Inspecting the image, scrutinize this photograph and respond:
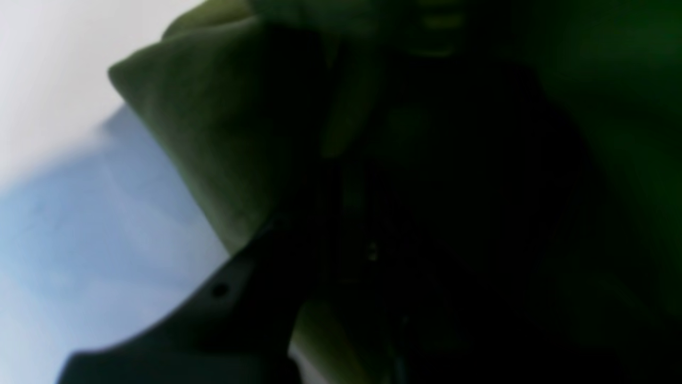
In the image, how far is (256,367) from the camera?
4.0cm

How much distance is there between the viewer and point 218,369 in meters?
0.039

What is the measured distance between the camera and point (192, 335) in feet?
0.165
